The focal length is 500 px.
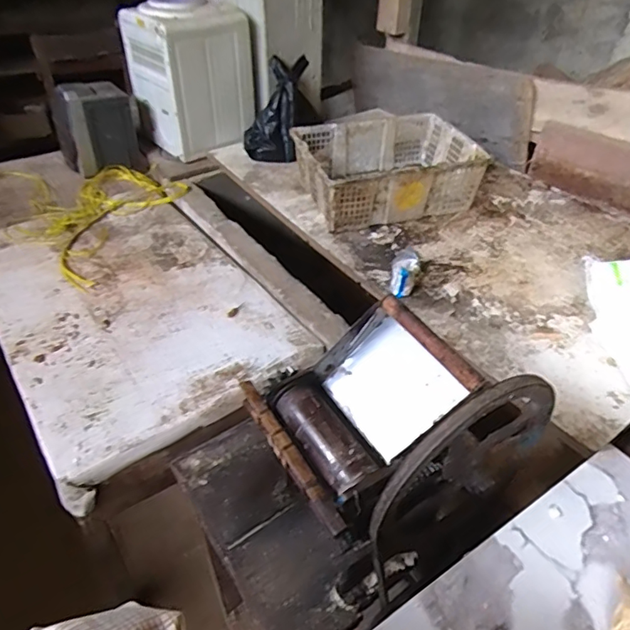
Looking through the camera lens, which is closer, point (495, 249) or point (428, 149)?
point (495, 249)

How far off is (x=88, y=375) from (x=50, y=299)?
289 mm

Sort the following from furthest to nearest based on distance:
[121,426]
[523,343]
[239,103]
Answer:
[239,103]
[523,343]
[121,426]

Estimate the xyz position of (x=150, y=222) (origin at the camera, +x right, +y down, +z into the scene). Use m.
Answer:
(-0.471, -0.265, 1.414)

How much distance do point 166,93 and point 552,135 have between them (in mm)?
1199

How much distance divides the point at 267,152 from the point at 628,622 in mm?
1446

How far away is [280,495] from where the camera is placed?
0.78 meters

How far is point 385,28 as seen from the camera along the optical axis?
5.950 feet

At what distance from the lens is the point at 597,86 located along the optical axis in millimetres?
1347

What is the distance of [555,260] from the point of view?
1.25 metres

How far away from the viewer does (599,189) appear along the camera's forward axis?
145.2 centimetres

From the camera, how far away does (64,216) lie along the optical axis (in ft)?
4.59

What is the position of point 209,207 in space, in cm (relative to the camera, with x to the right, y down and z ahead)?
(-31.5, -32.3, 147.8)

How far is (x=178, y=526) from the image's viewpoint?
1347 millimetres

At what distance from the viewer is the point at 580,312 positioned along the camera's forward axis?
3.605ft

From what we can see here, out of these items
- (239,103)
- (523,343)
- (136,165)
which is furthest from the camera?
(136,165)

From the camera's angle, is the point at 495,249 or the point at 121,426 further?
the point at 495,249

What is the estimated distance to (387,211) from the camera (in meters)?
1.32

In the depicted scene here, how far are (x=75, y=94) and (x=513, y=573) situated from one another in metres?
1.66

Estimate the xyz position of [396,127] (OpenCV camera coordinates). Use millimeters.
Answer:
(248, -572, 1502)

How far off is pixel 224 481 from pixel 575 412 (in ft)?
2.02

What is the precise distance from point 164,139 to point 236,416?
113.9 cm

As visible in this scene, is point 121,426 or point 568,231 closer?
point 121,426
